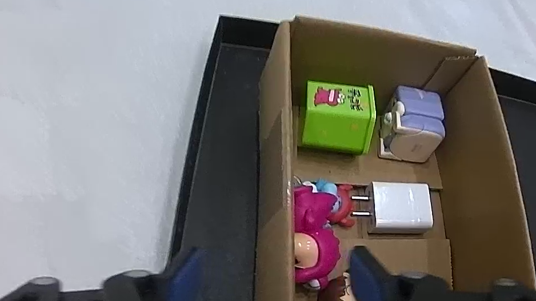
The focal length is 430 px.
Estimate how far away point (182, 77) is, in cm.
35.3
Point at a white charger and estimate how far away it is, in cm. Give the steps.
Location: (399, 208)
Endpoints: (402, 183), (402, 233)
Size in pixels = 233 - 183 = 50 px
Real size ≈ 3.8 cm
Distance from the camera = focal length · real size / size in pixels = 430 · 3.8 / 50 = 32.7 cm
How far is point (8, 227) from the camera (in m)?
0.270
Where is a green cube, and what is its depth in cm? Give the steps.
Location: (339, 115)
Endpoints: (303, 112), (375, 122)
Size in pixels = √((375 - 303)² + (122 - 112)²) = 73 px
Real size ≈ 5.1 cm
Distance from the camera = focal length · real size / size in pixels = 430 · 5.1 / 73 = 30.0 cm
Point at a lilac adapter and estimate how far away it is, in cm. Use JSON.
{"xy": [416, 124], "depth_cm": 30.6}
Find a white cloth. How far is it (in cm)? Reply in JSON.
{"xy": [24, 57], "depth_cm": 33.6}
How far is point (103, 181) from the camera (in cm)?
30.0
